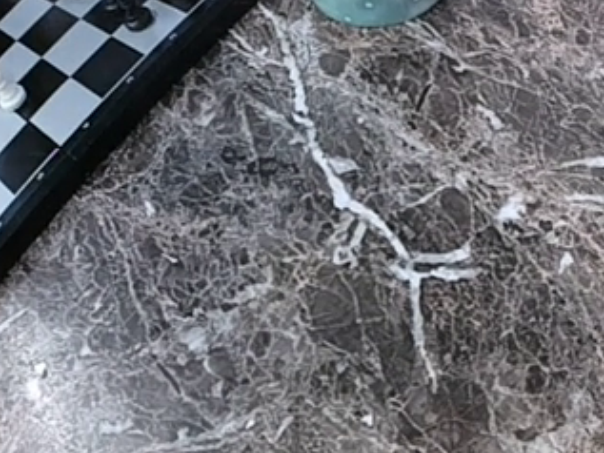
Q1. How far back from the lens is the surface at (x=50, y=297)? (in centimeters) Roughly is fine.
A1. Approximately 29 centimeters

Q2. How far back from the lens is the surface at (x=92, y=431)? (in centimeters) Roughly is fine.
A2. Approximately 25 centimeters

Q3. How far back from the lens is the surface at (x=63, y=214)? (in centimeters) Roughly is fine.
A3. Approximately 31 centimeters

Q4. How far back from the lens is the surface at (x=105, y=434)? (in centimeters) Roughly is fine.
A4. Approximately 25 centimeters

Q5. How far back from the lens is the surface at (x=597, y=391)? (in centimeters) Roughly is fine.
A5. Approximately 21 centimeters

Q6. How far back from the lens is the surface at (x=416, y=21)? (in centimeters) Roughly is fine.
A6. Approximately 31 centimeters

